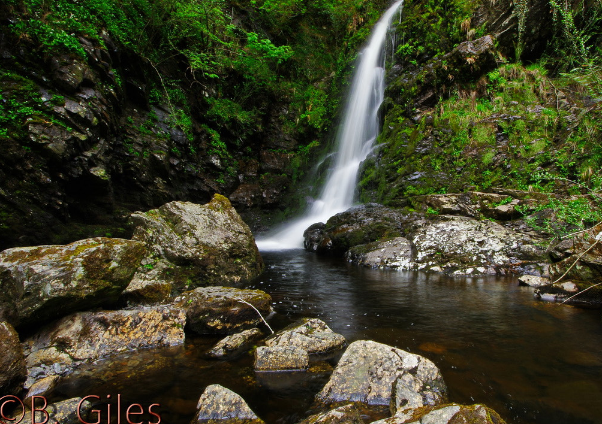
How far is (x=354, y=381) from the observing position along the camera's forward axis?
2546 mm

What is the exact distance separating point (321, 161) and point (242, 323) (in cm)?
1423

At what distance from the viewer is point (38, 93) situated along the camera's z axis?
6860mm

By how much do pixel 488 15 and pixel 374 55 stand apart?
6164 mm

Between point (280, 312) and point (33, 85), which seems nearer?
point (280, 312)

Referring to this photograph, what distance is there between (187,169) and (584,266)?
13345 millimetres

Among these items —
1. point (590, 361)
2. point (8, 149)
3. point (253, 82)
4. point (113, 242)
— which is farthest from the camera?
point (253, 82)

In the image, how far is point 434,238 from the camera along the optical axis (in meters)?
8.79

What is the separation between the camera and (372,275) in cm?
770

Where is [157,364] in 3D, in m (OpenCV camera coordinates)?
(-1.56, 1.68, 3.33)

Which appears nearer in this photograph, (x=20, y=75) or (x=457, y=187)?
(x=20, y=75)

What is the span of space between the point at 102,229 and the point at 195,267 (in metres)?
3.41

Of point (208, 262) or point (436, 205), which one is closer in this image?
point (208, 262)

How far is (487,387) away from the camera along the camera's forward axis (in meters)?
2.71

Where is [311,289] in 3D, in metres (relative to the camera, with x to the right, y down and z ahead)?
(0.25, 1.68, 6.38)

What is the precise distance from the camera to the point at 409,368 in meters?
2.57

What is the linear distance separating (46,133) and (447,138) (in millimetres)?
12636

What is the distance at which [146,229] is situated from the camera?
240 inches

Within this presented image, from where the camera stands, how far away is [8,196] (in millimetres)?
6028

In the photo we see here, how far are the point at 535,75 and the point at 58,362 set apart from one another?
16803mm

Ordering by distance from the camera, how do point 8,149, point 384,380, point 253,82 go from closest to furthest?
point 384,380, point 8,149, point 253,82

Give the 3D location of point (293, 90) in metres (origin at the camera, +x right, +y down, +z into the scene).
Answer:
(-0.43, -7.88, 19.07)

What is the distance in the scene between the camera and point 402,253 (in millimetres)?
8698
